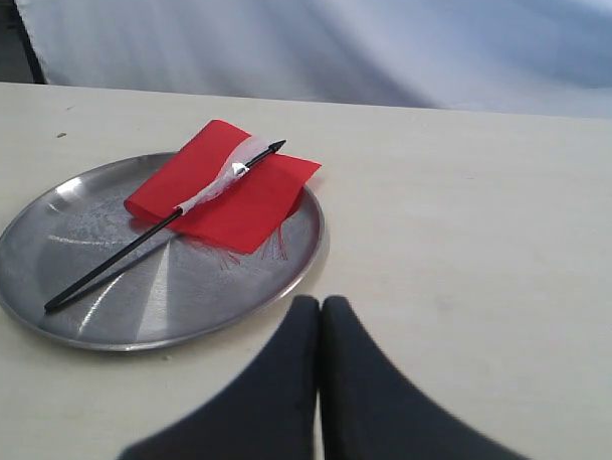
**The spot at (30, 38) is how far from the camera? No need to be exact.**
Roughly 43 inches

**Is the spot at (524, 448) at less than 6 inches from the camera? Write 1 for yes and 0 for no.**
0

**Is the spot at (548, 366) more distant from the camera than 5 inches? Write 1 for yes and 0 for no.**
1

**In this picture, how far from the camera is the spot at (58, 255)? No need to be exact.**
Roughly 16 inches

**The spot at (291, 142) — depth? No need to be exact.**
Roughly 23 inches

